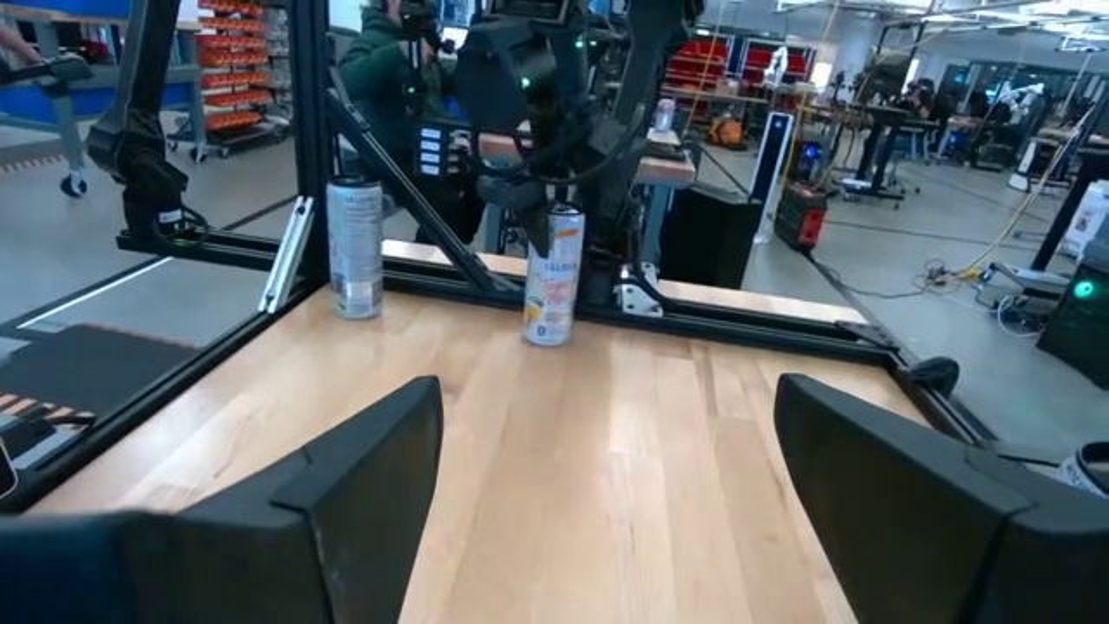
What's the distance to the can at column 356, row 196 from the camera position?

58.8 centimetres.

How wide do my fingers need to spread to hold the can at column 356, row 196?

5.5 centimetres.

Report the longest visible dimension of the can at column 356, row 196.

15.7 centimetres.

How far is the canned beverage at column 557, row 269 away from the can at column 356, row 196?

22.4 centimetres.

